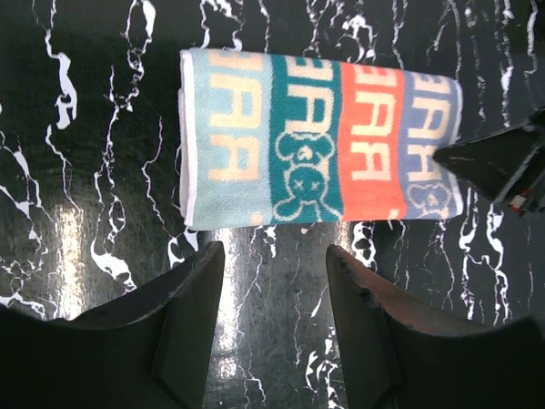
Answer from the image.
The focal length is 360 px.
Input: I'm trying to figure out if the point at 193,144 or the point at 539,62 is closer to the camera. Which? Answer in a sentence.
Output: Between the point at 193,144 and the point at 539,62, the one more in the foreground is the point at 193,144.
Input: i need the depth for the point at 4,23
Use centimeters. Tell me briefly.
Output: The depth of the point at 4,23 is 24.0 cm.
Input: What's the distance from my viewpoint to the point at 260,86? Use centimeters. Answer in a sentence.
Output: The range from the camera to the point at 260,86 is 26.9 cm.
Input: is the camera less than 10 cm away from the point at 343,101
Write 1 for yes and 0 for no.
Output: 0
Input: i need the depth for the point at 358,111
Use centimeters. Answer in a sentence.
Output: Measured from the camera, the point at 358,111 is 30.0 cm away.
Input: How far off is the point at 479,79 from the point at 358,111? Use centimeters. Answer in a sentence.
Output: The segment joining the point at 358,111 and the point at 479,79 has a length of 17.3 cm.
Input: How far would I have to move to get from the point at 343,101 to the point at 193,144 in a straight line? Use centimeters. Answer in a sentence.
Output: In the real scene, the point at 343,101 and the point at 193,144 are separated by 12.9 cm, point to point.
Input: How far into the scene is the point at 479,79, counting from the camera? Use centimeters. Answer in a sentence.
Output: In camera coordinates, the point at 479,79 has a depth of 37.1 cm.
